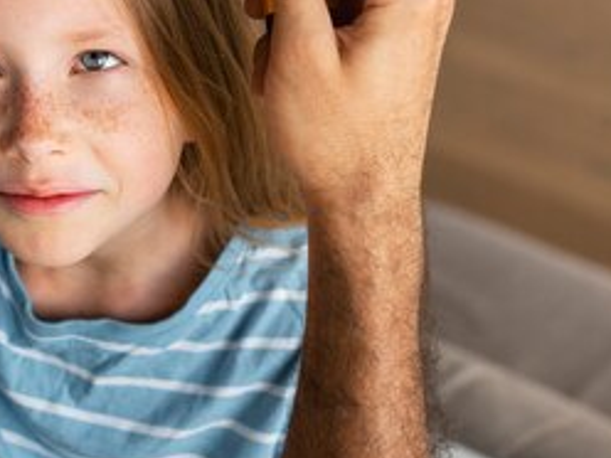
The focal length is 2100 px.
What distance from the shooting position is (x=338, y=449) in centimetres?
111

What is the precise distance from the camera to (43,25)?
1202mm

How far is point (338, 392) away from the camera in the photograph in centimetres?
111

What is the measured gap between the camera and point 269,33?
109 centimetres

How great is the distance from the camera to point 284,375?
1.30 m

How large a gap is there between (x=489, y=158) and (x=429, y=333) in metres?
1.94

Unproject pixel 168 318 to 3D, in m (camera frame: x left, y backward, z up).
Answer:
(0.08, -1.29, -0.06)

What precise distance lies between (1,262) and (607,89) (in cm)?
219

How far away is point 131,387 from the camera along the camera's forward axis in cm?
128

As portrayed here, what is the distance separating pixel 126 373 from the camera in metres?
1.29

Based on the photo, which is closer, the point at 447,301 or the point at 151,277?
the point at 151,277

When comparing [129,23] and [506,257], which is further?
[506,257]

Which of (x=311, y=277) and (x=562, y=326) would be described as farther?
(x=562, y=326)

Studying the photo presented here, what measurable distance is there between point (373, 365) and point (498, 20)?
2415 millimetres

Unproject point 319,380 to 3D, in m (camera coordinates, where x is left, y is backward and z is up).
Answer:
(-0.01, -1.11, -0.08)

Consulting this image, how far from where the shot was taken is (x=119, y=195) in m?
1.24

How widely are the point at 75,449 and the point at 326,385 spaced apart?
0.82 ft

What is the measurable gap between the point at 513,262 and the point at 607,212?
0.92 meters

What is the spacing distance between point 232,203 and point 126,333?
11 cm

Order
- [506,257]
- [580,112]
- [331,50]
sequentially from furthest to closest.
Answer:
1. [580,112]
2. [506,257]
3. [331,50]

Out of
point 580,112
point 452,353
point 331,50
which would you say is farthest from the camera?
point 580,112

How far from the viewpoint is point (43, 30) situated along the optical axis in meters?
1.20

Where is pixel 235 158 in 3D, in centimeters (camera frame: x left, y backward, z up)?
(4, -132, 4)
